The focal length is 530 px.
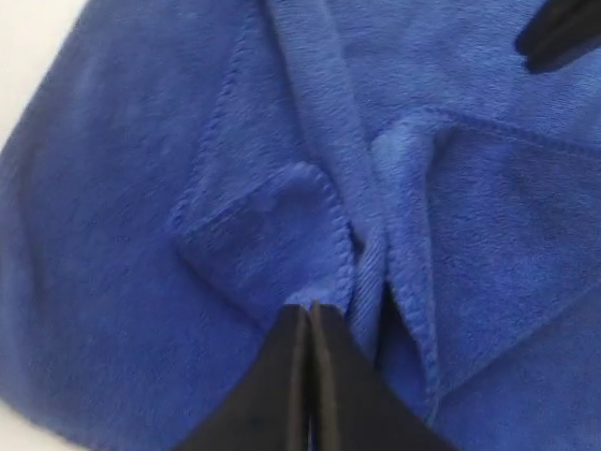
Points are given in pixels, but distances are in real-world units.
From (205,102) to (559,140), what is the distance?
156 millimetres

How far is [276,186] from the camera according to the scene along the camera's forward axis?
0.208 meters

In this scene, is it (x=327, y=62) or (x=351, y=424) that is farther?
(x=327, y=62)

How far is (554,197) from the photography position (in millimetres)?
233

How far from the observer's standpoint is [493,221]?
22.9cm

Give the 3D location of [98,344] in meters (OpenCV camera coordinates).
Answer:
(-0.076, 0.044, 0.202)

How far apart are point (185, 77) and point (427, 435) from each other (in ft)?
0.581

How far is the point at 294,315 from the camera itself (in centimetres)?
10.9

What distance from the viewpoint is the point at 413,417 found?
0.076m

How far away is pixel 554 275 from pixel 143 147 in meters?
0.179

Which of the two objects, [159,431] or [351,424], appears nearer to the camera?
[351,424]

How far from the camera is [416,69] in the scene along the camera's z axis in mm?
229

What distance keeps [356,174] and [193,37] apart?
0.286ft

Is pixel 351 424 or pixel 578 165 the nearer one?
pixel 351 424

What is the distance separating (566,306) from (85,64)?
22.1 cm

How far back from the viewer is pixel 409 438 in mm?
70

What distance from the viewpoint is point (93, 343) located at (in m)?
0.201

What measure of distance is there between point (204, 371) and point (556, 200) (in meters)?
0.166

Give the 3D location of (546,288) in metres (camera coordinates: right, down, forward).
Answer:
(0.104, 0.026, 0.226)

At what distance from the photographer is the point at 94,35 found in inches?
8.16

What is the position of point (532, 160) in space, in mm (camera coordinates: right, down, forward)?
(102, -29, 233)
